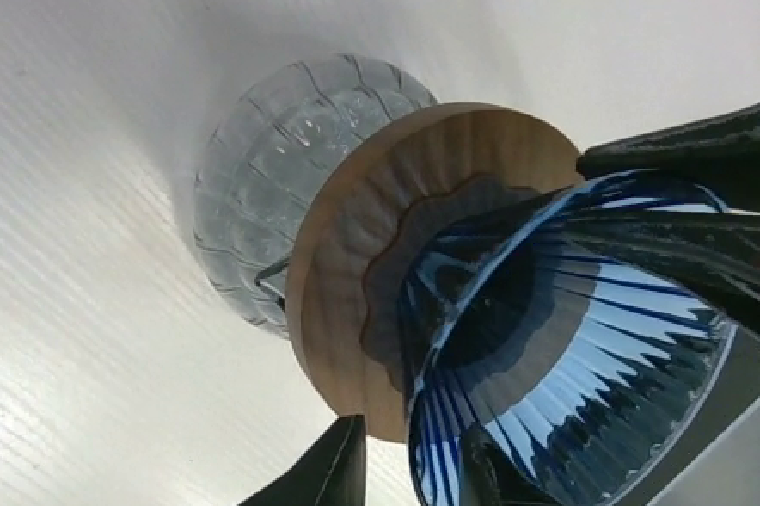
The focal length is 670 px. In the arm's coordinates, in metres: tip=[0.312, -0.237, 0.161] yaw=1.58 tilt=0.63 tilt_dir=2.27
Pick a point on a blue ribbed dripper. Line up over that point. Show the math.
Blue ribbed dripper: at (580, 357)
Going straight down, the gripper lands at: (408, 440)
Gap right in the picture ~ 0.071 m
Gap up in the picture ~ -0.009 m, after correcting for the viewing angle (in raw pixels, the point is above the landing spot)
Picture right, in the arm's axes = (cos(yaw), sin(yaw)) = (cos(1.58), sin(1.58)) = (-0.009, 1.000)
Picture up, in the arm's axes = (-sin(yaw), cos(yaw)) = (-1.000, -0.009)
Move = gap right * picture right + gap up * picture up = 0.071 * (-0.009, 1.000) + (-0.009) * (-1.000, -0.009) = (0.008, 0.071) m
Target = tip + move = (0.312, -0.237) + (0.008, 0.071) = (0.320, -0.166) m
Length of the move = sqrt(0.008**2 + 0.071**2) = 0.071 m
Already lined up (within 0.02 m)? 0.071 >= 0.02, so no
